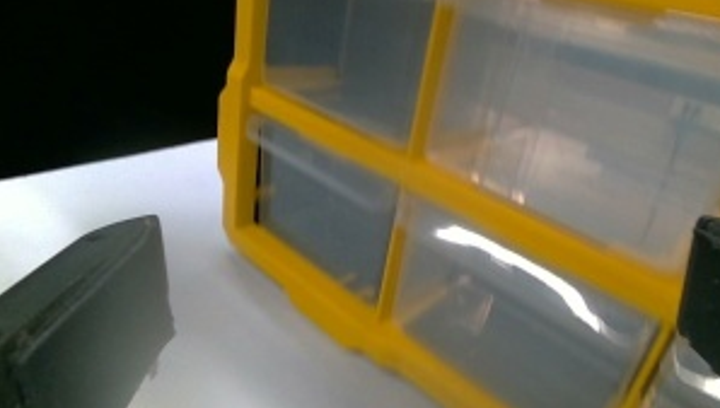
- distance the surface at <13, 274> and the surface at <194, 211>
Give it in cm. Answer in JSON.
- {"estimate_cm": 12.6}
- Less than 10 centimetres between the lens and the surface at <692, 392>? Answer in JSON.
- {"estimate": false}
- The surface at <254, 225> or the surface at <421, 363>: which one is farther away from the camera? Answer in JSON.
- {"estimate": "surface at <254, 225>"}
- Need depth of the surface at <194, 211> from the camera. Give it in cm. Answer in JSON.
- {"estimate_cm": 40.7}
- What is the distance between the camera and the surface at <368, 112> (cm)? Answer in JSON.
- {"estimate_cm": 26.0}
